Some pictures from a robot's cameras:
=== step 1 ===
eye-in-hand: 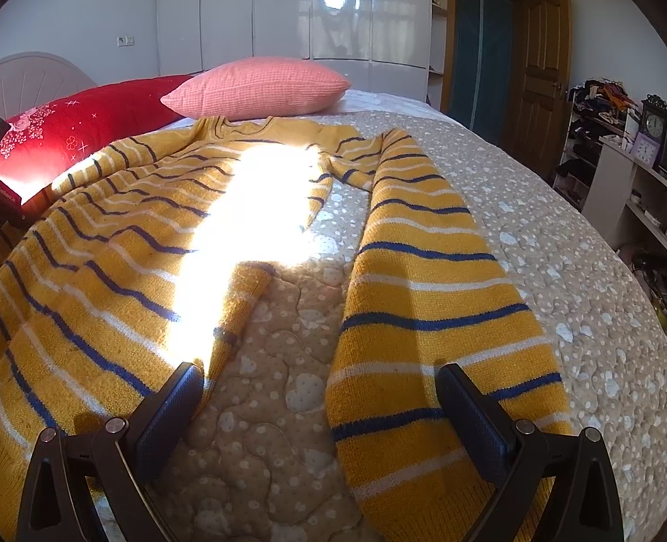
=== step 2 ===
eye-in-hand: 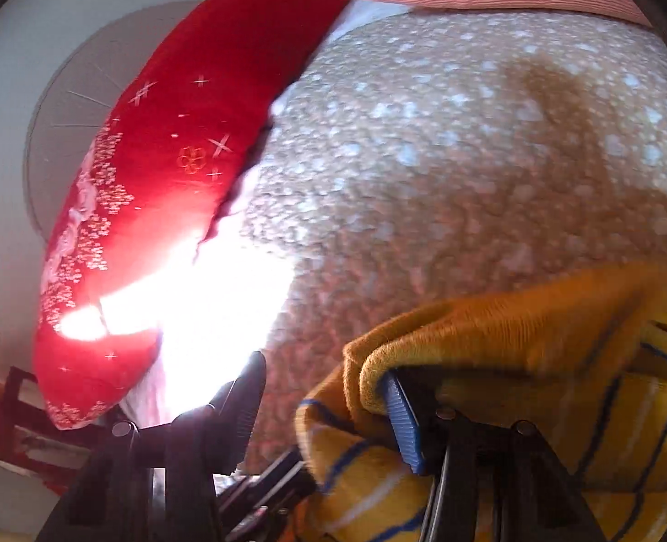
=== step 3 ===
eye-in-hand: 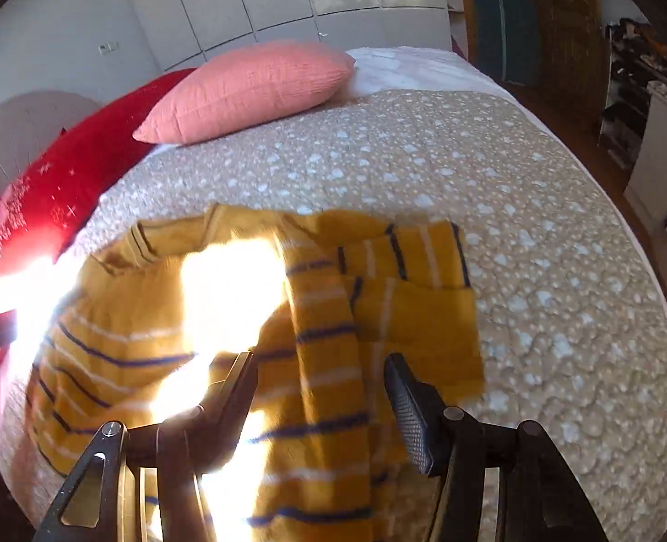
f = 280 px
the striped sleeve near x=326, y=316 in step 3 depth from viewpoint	5.6 inches
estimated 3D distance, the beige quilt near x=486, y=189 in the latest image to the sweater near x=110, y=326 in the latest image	14.6 inches
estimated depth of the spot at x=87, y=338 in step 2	10.9 inches
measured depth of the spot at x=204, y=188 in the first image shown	8.5 inches
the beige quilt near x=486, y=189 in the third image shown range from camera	9.7 inches
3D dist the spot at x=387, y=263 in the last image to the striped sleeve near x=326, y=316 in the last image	2.8 inches
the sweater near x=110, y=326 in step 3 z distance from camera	7.1 inches
